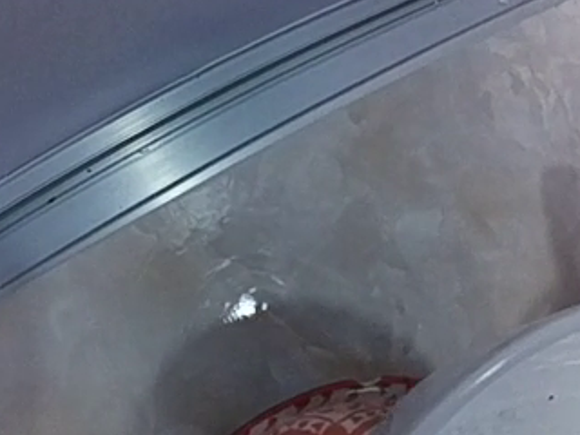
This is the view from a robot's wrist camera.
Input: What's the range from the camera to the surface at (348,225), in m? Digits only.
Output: 0.213
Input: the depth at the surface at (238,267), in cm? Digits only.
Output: 20.1
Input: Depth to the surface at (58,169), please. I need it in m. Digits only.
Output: 0.204
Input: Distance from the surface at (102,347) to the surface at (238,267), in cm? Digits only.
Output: 4.9
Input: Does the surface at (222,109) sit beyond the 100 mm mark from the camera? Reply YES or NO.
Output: YES
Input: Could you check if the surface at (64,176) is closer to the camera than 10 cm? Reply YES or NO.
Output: NO
